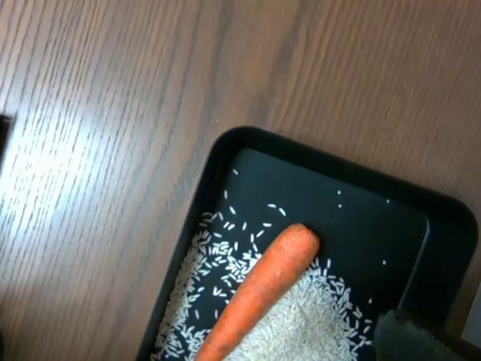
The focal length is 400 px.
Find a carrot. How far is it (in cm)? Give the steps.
Pixel: (282, 264)
Edge pixels: (238, 289), (266, 312)
Span in pixels = √((266 - 238)² + (312 - 289)²) = 36 px
Actual span ≈ 2.6 cm
Distance from the camera = focal length × actual span / span in pixels = 400 × 2.6 / 36 = 28.9 cm
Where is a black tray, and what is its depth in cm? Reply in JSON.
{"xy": [398, 235], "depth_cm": 29.8}
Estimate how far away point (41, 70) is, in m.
0.304
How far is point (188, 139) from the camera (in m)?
0.303
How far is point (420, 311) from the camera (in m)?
0.286
